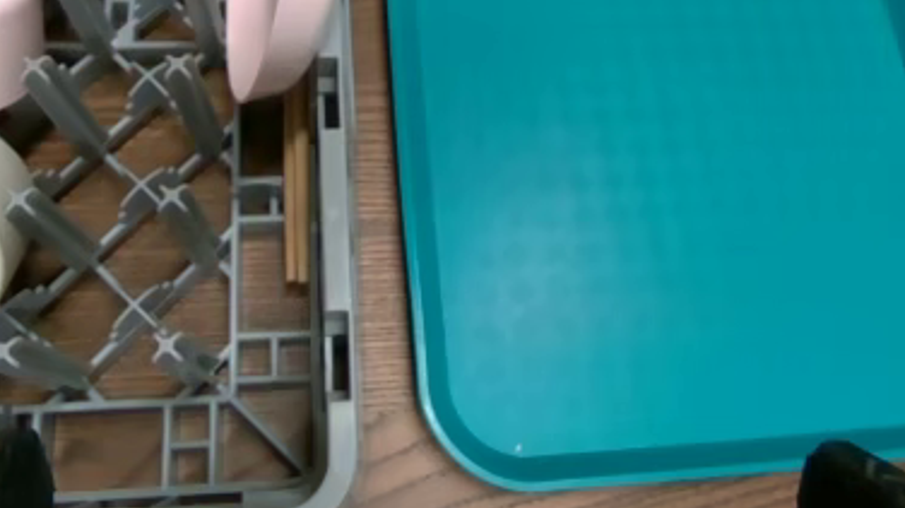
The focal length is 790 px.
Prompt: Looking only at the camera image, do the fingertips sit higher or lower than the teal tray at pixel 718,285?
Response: lower

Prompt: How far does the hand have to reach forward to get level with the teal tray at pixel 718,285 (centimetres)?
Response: around 25.3 centimetres

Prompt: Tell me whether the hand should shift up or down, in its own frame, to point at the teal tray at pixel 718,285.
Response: down

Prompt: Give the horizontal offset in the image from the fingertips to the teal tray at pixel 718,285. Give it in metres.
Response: right: 0.142 metres

